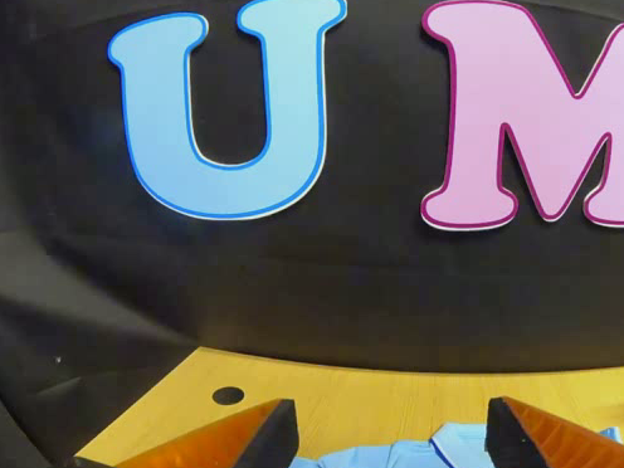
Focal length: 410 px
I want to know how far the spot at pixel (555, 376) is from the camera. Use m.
~0.540 m
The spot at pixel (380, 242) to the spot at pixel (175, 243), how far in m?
~0.307 m
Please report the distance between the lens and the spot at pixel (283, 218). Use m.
~0.526 m
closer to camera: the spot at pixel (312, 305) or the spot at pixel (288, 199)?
the spot at pixel (288, 199)
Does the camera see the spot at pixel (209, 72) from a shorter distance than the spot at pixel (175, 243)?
yes
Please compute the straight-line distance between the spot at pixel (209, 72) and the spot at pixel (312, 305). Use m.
~0.393 m
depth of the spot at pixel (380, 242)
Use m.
~0.510 m
